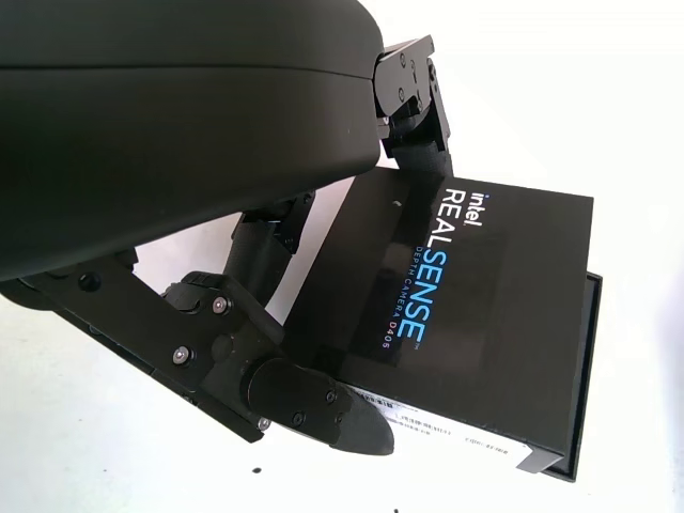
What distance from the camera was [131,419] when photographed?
0.20m

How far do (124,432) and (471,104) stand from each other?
252mm

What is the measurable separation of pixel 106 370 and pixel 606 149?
28.5 cm

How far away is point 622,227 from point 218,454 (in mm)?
227

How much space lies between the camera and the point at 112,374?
20.4 centimetres

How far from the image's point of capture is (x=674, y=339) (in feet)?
0.63

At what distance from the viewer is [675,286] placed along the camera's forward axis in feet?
0.66

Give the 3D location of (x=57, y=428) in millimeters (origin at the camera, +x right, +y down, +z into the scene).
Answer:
(-134, 83, 196)

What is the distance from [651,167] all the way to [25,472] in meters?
0.34

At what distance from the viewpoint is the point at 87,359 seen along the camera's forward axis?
0.21 meters

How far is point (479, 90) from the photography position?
249 mm

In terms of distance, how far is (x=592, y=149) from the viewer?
228 mm

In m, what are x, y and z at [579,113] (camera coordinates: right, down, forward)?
(0.136, -0.079, 0.236)

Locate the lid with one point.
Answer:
(487,309)

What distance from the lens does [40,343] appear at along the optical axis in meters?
0.21
